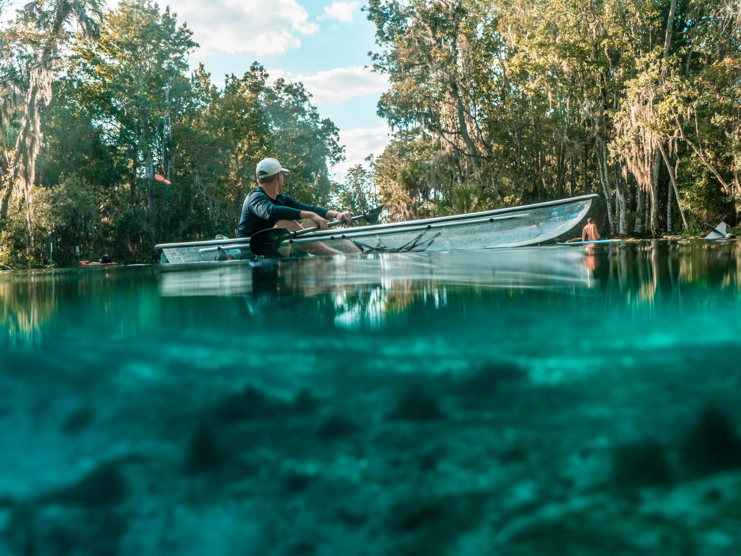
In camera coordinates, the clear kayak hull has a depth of 4.69 meters.
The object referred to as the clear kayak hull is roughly 3.15 meters long.
